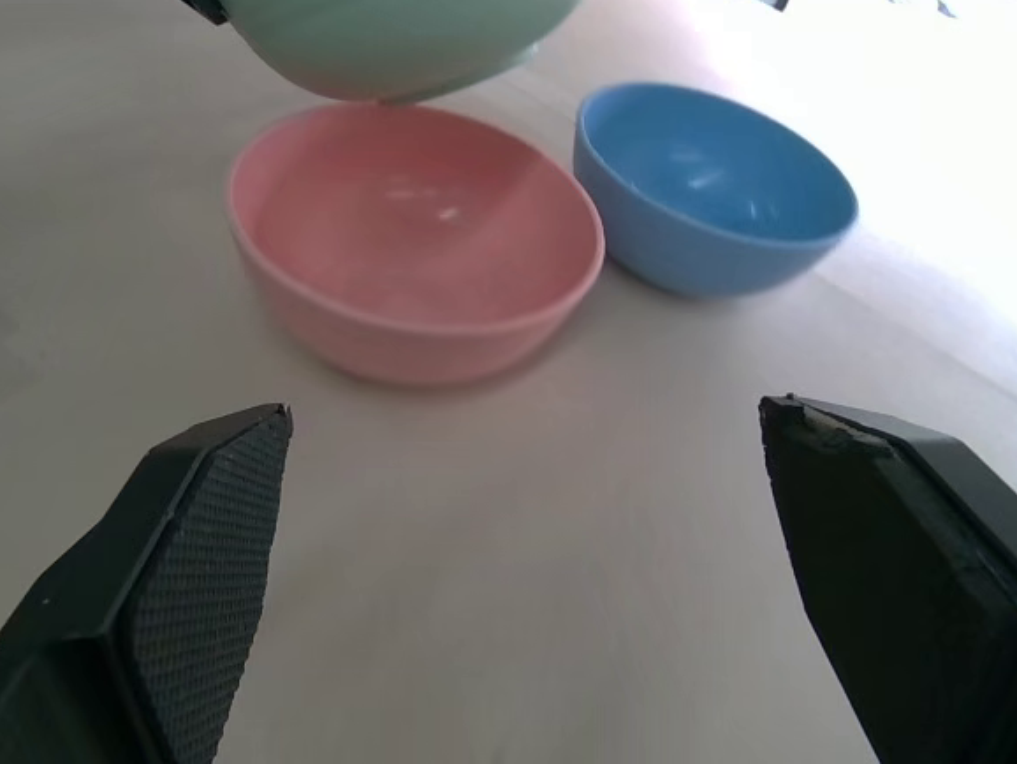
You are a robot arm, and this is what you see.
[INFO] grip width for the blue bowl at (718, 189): 113 mm.
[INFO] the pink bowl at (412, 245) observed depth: 286 mm.
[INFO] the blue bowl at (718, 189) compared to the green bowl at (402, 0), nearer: The green bowl.
